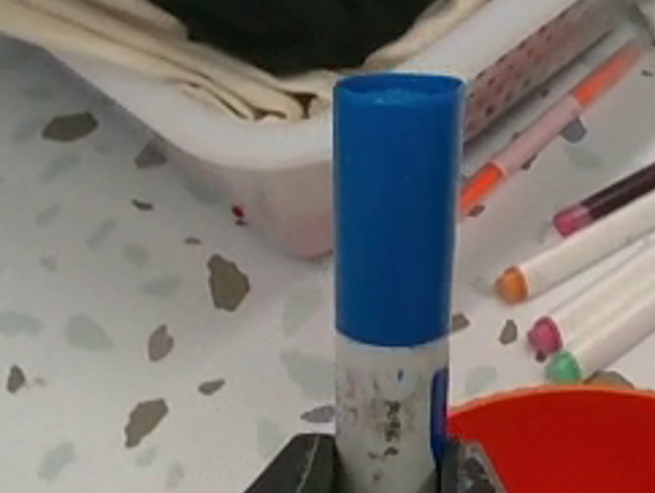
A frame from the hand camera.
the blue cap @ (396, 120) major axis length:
0.032 meters.
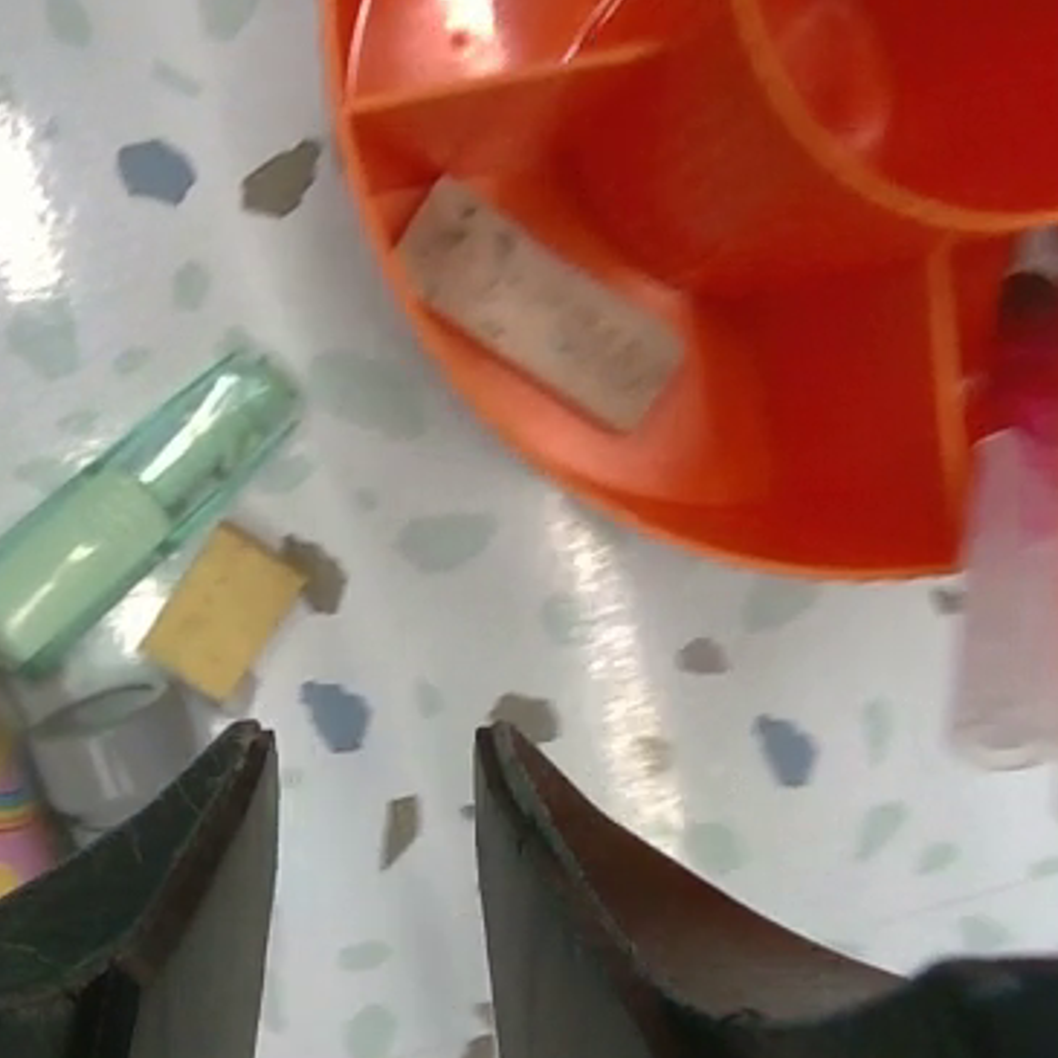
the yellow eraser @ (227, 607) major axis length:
0.032 meters.
